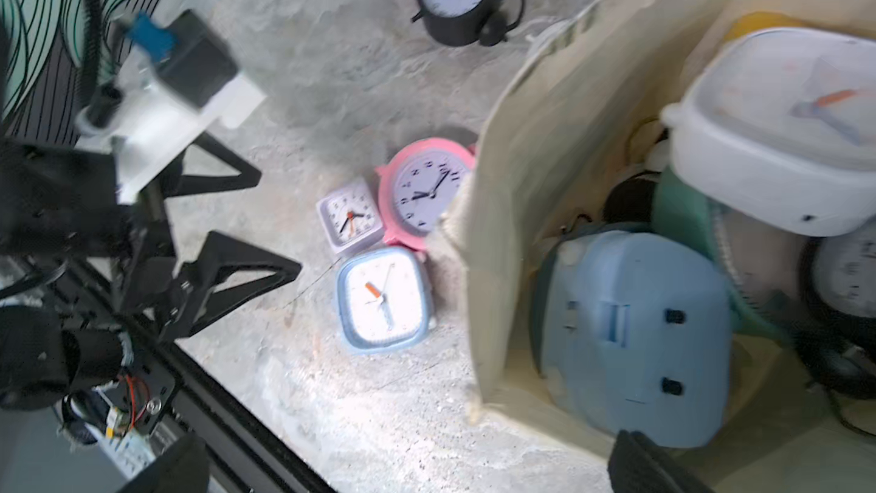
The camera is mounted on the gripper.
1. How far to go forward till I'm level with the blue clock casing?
84 mm.
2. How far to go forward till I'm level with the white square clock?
135 mm.
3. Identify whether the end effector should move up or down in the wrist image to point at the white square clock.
Up.
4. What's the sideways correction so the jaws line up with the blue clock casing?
101 mm right.
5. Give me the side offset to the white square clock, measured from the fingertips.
200 mm right.
